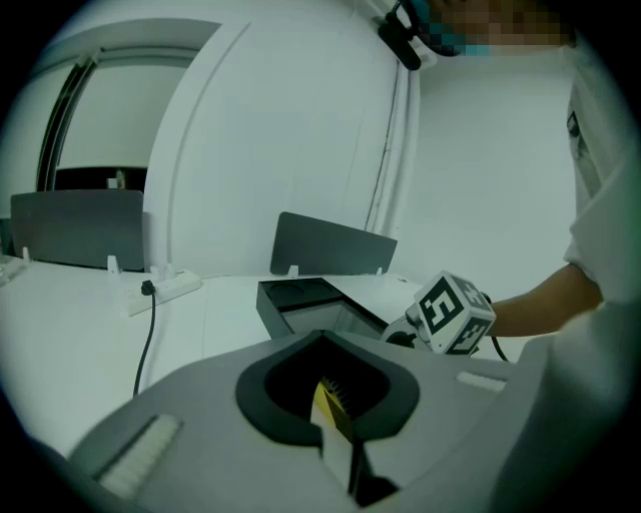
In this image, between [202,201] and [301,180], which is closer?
[202,201]

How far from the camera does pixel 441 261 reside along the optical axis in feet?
2.790

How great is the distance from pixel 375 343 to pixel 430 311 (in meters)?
0.124

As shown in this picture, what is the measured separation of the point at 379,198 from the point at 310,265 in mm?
601

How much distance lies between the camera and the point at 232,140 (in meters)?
0.418

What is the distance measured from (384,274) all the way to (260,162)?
3.158 ft

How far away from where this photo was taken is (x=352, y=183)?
0.767m

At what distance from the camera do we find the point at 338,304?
1.223ft

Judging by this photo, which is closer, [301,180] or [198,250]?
[198,250]

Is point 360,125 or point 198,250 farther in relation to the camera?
point 360,125

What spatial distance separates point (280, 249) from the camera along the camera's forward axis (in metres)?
0.543

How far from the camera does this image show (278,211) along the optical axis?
0.605 meters

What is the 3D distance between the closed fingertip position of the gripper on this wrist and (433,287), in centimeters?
14.3

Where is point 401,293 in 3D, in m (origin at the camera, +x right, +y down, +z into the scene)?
(0.414, 0.194, 0.715)

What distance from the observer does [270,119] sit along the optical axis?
0.457m

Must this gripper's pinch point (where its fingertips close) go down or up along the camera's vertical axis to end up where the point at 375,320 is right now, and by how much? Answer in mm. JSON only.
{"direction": "down", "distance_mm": 95}

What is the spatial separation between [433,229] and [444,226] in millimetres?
77

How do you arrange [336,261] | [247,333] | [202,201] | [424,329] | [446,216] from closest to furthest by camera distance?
[424,329] < [247,333] < [202,201] < [336,261] < [446,216]

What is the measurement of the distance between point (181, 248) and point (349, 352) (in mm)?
635

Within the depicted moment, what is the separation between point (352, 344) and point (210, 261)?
610 millimetres

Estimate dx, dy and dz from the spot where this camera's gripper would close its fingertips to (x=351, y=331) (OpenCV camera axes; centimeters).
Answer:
(5.2, 9.7, 16.8)

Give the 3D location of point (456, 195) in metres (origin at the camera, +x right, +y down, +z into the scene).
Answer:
(0.888, -0.393, 0.758)

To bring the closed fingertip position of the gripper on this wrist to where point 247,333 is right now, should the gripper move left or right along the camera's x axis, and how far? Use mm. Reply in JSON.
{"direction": "left", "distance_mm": 162}

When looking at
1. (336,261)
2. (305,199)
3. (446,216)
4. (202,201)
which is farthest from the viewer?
(446,216)

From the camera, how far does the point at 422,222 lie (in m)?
0.935

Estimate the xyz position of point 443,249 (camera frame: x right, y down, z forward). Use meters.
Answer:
(0.808, -0.037, 0.841)

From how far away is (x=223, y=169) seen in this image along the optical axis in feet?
1.440
